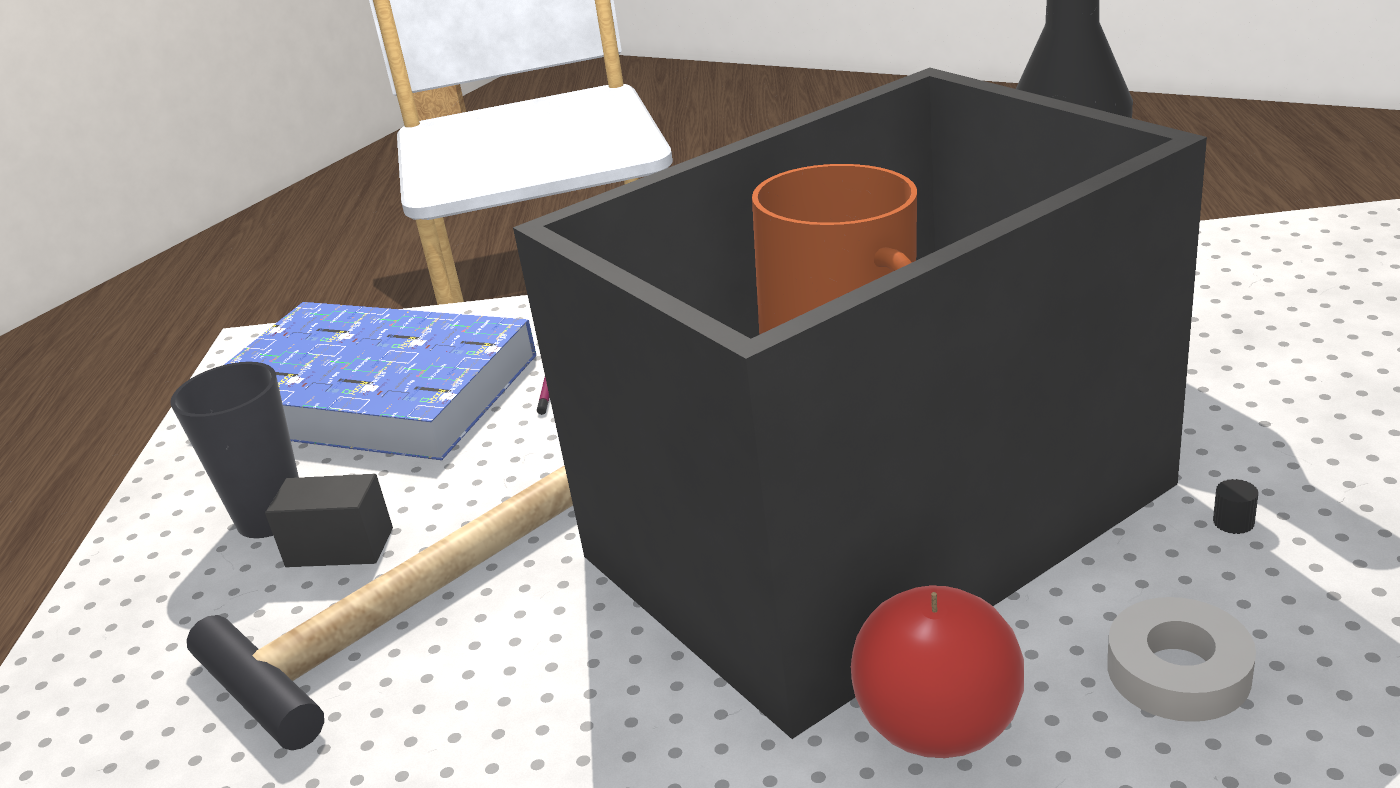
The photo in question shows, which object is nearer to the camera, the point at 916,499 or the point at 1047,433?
the point at 916,499

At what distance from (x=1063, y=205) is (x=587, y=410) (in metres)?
0.264

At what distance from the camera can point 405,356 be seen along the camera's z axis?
3.182 ft

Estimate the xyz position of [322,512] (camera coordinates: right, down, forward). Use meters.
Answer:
(-0.230, 0.072, 0.791)

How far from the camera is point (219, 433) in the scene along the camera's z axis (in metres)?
0.796

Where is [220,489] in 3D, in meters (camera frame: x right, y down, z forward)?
(-0.307, 0.061, 0.829)

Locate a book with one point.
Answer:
(389, 374)

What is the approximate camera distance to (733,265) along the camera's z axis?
0.759 meters

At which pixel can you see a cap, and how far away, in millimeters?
(1235, 506), 725 millimeters

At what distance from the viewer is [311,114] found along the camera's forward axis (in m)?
3.518

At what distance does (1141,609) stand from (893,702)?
16.0 cm

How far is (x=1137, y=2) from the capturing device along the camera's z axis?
3.208 metres

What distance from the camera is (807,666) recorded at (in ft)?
2.066

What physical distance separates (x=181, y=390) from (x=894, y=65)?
122.21 inches

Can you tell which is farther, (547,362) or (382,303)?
(382,303)

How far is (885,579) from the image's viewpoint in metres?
0.641

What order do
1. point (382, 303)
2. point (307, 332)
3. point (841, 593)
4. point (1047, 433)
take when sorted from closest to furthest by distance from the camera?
point (841, 593)
point (1047, 433)
point (307, 332)
point (382, 303)

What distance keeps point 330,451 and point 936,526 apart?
476 mm

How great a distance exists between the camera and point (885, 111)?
0.786 metres
